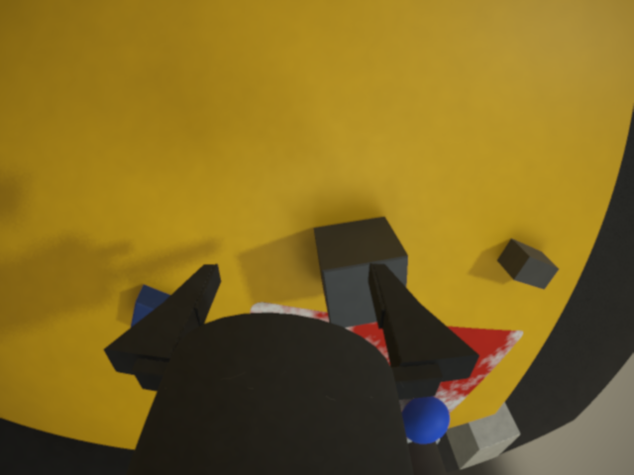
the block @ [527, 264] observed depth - 20.4 centimetres.
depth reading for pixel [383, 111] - 16.6 centimetres.
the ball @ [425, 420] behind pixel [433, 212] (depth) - 8.3 centimetres.
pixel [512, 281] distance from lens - 24.8 centimetres.
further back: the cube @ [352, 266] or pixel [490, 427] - Pixel [490, 427].
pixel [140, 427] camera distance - 32.5 centimetres.
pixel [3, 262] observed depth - 18.3 centimetres.
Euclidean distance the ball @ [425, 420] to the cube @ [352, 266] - 23.4 centimetres.
